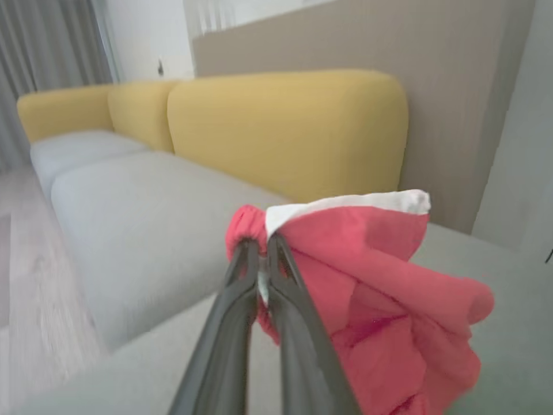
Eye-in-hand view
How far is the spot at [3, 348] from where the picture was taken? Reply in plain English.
Seen from the camera, the spot at [3, 348] lies at a depth of 0.788 m.
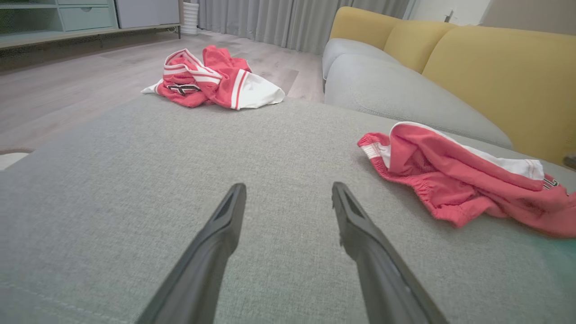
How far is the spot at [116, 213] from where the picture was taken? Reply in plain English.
Seen from the camera, the spot at [116, 213] lies at a depth of 0.189 m.
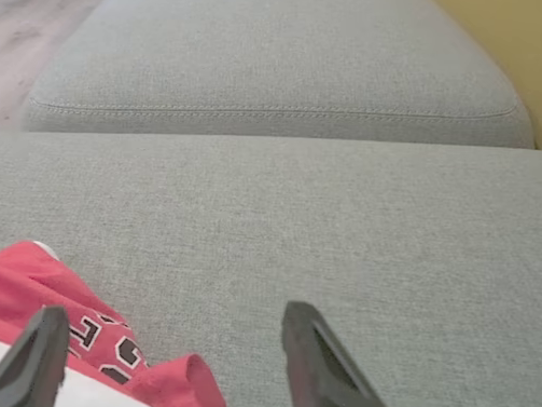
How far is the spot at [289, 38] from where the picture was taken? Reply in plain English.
Seen from the camera, the spot at [289, 38] lies at a depth of 0.651 m.
